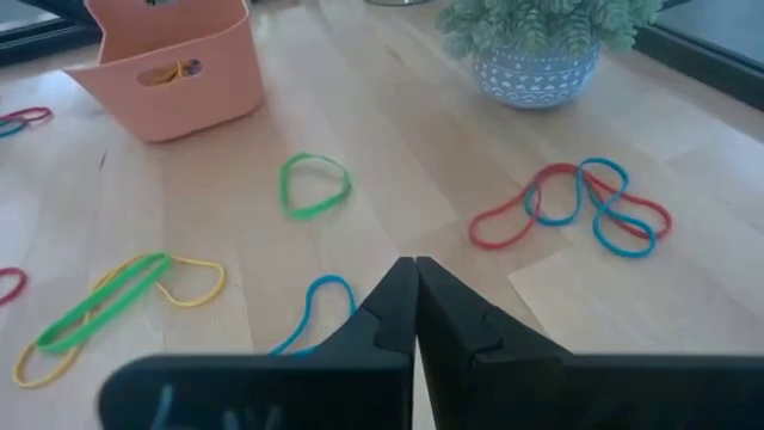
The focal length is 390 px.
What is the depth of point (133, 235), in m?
0.271
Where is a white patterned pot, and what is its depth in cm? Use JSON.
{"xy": [531, 81], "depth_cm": 27.9}
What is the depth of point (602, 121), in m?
0.298
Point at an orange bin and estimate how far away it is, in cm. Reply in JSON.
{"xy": [149, 25], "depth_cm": 42.8}
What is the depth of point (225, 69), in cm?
31.0
